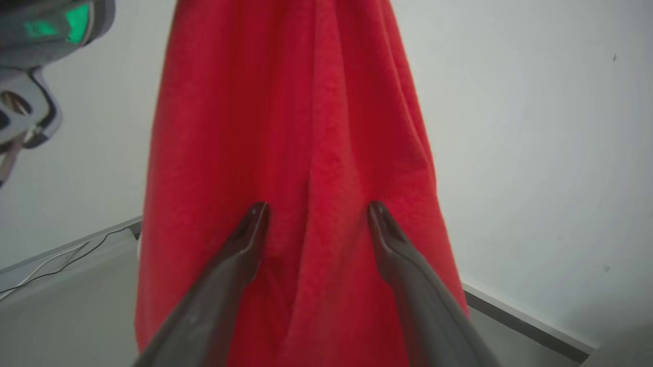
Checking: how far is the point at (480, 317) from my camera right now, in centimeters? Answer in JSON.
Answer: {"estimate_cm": 62.0}
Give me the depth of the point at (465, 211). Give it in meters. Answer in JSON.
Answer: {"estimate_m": 0.565}
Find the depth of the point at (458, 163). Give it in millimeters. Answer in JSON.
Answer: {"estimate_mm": 534}
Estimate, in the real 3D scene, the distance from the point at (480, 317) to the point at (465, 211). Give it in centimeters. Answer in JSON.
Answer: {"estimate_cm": 29.2}
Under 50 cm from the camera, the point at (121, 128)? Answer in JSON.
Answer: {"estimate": false}
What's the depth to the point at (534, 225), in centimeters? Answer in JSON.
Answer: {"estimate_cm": 48.4}
